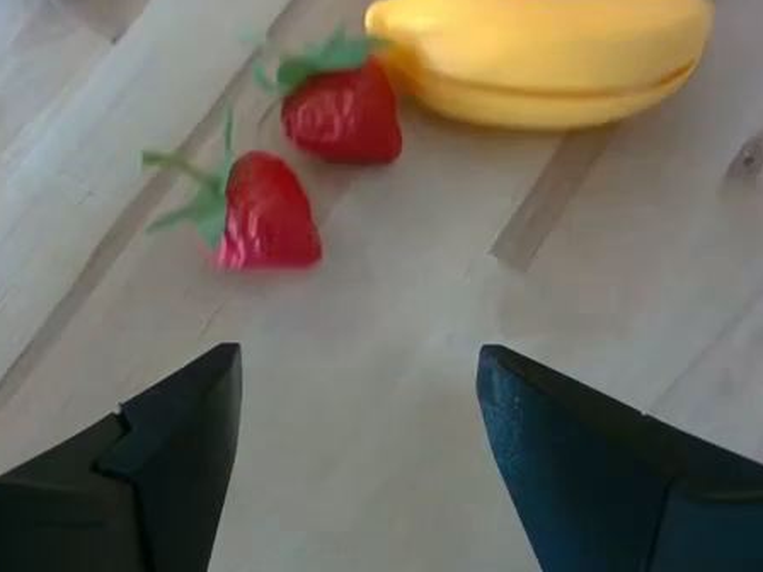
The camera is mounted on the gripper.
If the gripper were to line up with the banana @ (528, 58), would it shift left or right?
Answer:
right
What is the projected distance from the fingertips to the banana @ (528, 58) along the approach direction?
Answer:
0.051 m
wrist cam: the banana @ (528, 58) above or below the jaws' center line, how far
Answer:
up 0.058 m
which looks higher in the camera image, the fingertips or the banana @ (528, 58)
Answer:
the banana @ (528, 58)
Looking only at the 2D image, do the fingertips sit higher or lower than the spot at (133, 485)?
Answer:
higher
